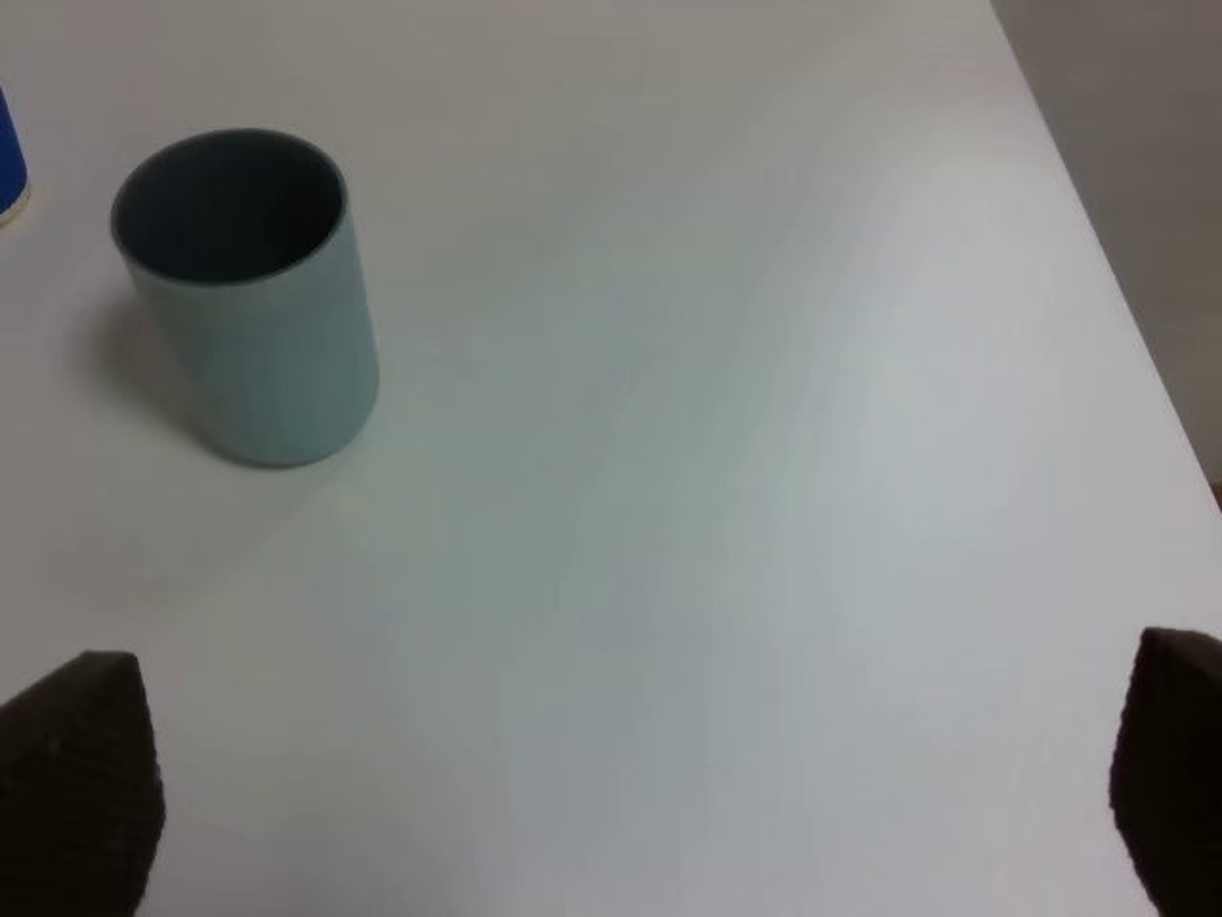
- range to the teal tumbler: 31 centimetres
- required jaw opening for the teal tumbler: 6 centimetres
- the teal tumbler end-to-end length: 11 centimetres
